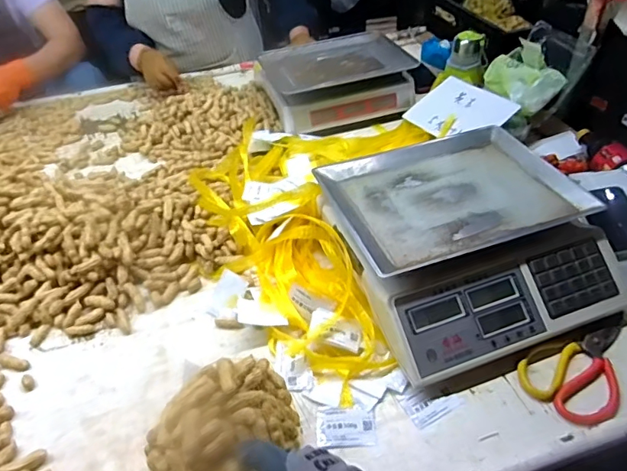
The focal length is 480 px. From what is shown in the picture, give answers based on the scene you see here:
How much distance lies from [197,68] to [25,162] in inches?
19.77

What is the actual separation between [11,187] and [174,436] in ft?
1.876

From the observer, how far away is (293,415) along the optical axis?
0.534m

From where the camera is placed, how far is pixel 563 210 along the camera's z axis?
67.8cm

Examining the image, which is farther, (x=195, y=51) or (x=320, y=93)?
(x=195, y=51)

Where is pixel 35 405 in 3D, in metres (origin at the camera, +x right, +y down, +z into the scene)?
(-0.363, 0.222, 0.626)

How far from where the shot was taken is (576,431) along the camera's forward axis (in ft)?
1.784

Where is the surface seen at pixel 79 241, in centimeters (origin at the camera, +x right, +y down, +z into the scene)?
(-36.8, 1.0, 75.5)

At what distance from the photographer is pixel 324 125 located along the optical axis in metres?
1.058

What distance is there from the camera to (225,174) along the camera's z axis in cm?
94.2

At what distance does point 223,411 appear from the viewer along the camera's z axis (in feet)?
1.590

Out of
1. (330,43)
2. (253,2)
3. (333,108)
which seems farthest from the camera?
(253,2)

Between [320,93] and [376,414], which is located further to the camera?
[320,93]

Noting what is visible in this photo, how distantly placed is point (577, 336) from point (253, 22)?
3.813 feet

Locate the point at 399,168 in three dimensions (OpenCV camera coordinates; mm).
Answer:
(139, -107, 775)

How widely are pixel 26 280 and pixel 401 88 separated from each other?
825 millimetres

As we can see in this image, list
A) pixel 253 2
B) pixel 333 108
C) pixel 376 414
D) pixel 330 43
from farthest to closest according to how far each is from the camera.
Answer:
pixel 253 2
pixel 330 43
pixel 333 108
pixel 376 414

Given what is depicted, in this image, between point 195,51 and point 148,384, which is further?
point 195,51

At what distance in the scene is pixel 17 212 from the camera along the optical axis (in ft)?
2.568

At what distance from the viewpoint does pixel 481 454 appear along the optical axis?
1.790 feet

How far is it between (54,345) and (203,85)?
0.785m

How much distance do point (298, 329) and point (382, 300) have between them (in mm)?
126

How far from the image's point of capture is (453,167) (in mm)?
759
